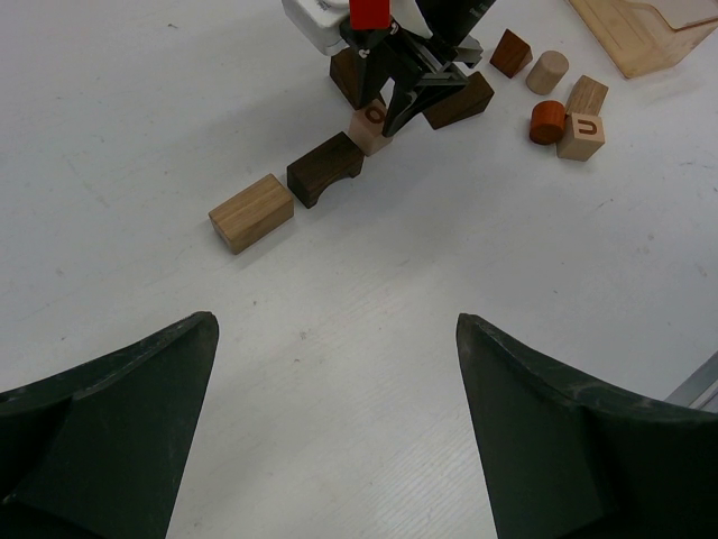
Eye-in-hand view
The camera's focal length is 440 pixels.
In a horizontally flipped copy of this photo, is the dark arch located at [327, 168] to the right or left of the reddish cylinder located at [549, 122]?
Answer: right
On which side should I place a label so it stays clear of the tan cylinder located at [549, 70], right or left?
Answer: left
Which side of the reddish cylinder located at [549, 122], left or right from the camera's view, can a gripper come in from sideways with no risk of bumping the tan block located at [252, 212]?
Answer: right
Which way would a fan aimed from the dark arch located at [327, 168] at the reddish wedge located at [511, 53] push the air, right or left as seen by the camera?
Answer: right
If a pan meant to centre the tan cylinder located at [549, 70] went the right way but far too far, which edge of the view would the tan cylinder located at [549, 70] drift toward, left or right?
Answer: left
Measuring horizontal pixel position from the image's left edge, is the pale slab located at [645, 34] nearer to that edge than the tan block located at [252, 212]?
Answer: no
